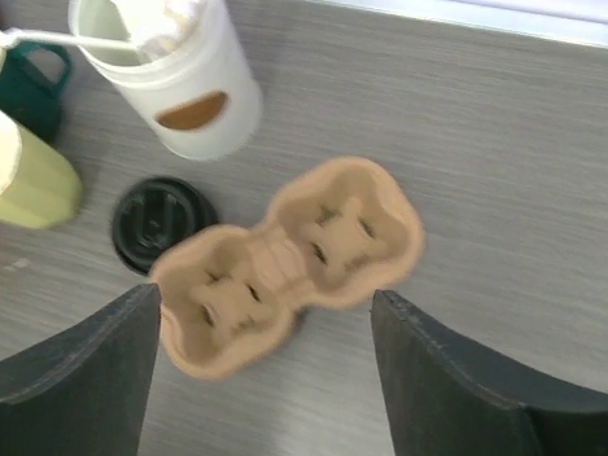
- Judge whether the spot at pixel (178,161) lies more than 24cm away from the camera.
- Yes
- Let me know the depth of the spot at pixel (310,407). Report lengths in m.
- 0.409m
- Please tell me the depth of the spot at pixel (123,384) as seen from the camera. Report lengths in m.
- 0.112m
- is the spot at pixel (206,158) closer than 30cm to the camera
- No
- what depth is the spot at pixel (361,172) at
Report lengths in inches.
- 15.7in
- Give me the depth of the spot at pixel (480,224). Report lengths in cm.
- 43.2cm
